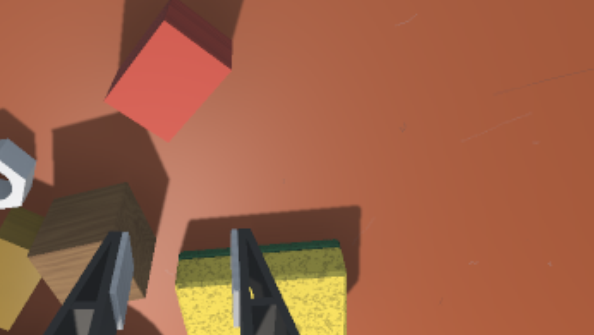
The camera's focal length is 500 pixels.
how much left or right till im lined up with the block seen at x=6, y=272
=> left by 4.3 in
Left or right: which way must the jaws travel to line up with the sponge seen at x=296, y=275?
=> right
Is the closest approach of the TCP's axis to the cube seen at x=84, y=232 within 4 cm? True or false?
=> false
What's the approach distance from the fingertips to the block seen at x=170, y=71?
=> 3.9 in
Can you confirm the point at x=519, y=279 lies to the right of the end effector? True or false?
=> true
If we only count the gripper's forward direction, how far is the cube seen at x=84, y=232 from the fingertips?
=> 3.8 in
